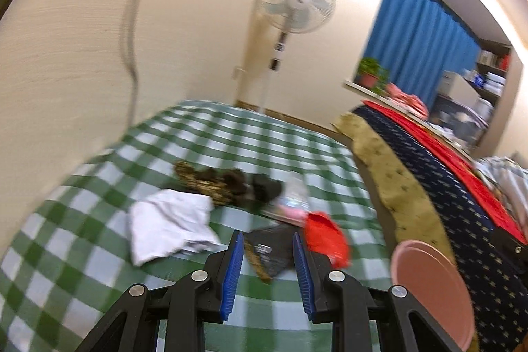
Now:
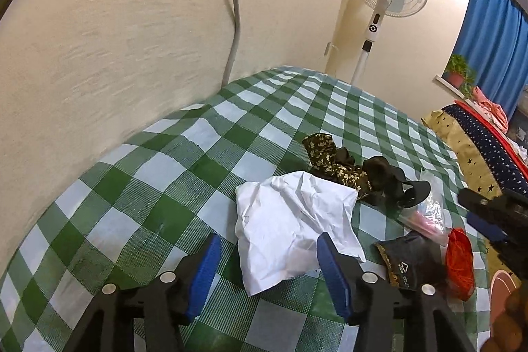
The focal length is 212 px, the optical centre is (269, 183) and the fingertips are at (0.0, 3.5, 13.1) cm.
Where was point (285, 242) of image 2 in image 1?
[155, 234]
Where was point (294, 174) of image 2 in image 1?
[164, 192]
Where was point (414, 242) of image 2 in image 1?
[276, 229]
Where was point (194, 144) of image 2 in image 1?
[104, 180]
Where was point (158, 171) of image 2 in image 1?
[83, 201]
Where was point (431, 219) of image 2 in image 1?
[297, 210]
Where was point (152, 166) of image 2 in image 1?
[80, 198]
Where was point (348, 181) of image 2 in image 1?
[208, 191]
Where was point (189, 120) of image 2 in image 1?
[101, 164]
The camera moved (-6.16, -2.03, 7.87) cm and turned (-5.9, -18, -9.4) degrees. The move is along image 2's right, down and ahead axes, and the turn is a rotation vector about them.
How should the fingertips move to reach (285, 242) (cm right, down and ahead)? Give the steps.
Same point in image 1: (155, 234)
Lens distortion: too large to triangulate
Estimated depth ≈ 12.5 cm
Right of the camera = (x − centre x) × depth / focal length = (285 − 269) × 12.5 / 212 = 0.9 cm
Down from the camera = (y − centre y) × depth / focal length = (242 − 183) × 12.5 / 212 = 3.5 cm
Offset = (right, down, depth) − fingertips = (0.9, 3.5, 12.5) − (0.0, 3.5, 13.1) = (0.9, 0.0, -0.6) cm
Between the fingers? yes
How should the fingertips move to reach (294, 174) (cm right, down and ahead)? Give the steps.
Same point in image 1: (164, 192)
Lens distortion: too large to triangulate
Estimated depth ≈ 15.1 cm
Right of the camera = (x − centre x) × depth / focal length = (294 − 269) × 15.1 / 212 = 1.8 cm
Down from the camera = (y − centre y) × depth / focal length = (174 − 183) × 15.1 / 212 = -0.6 cm
Offset = (right, down, depth) − fingertips = (1.8, -0.6, 15.1) − (0.0, 3.5, 13.1) = (1.8, -4.1, 2.0) cm
Between the fingers? no
